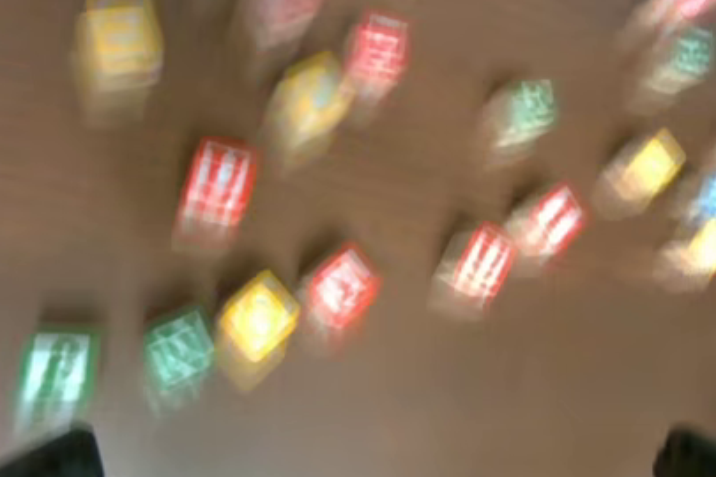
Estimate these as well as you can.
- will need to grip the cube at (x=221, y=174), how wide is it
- 1.3 inches
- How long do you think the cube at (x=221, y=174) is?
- 2.4 inches
